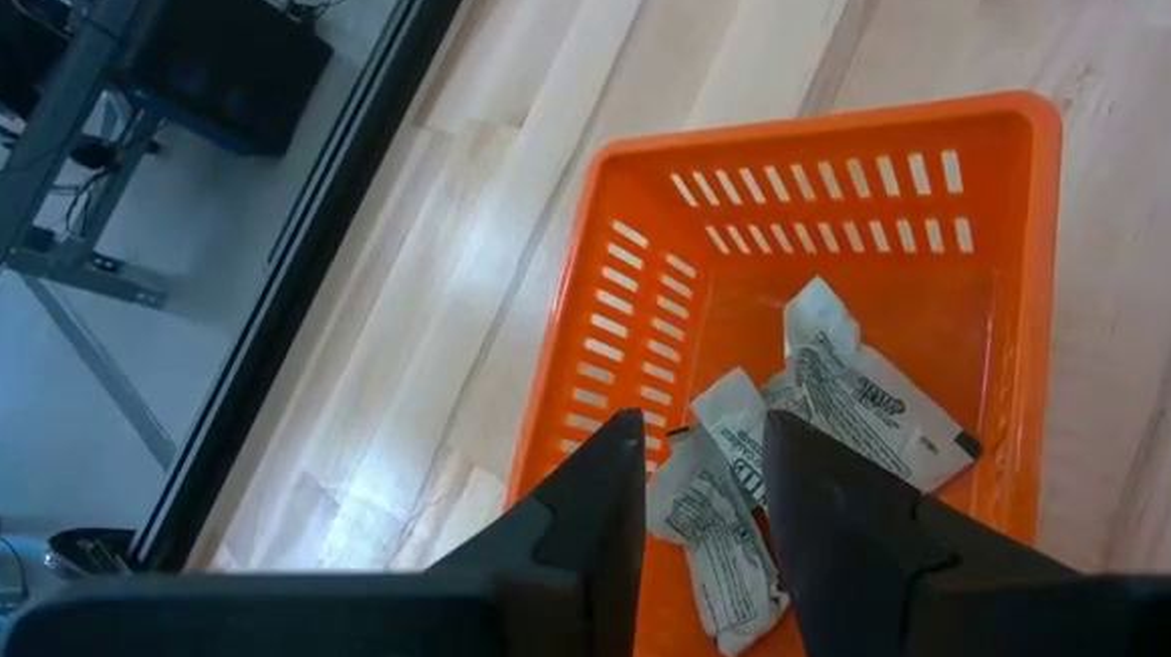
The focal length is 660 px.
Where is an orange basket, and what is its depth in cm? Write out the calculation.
Location: (893, 200)
Opposite edges: (562, 279), (1048, 319)
Span in pixels = √((1048 - 562)² + (319 - 279)²) = 488 px
Real span ≈ 11.1 cm
Depth = focal length × real span / span in pixels = 660 × 11.1 / 488 = 15.0 cm
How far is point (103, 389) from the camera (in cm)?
236.4
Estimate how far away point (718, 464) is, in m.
0.17
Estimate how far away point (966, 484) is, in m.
0.16
